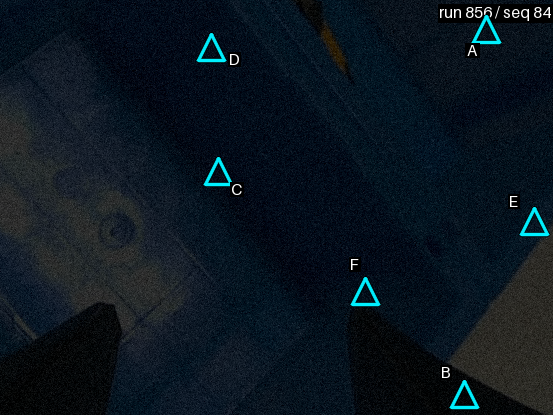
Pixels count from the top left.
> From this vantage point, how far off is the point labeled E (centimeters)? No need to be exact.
27
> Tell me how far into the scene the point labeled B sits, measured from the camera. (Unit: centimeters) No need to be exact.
9
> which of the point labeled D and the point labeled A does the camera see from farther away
point labeled A
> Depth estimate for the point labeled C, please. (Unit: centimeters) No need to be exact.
32
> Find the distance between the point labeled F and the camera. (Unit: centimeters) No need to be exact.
30
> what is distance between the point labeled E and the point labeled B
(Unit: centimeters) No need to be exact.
20
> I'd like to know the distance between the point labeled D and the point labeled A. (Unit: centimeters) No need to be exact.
17
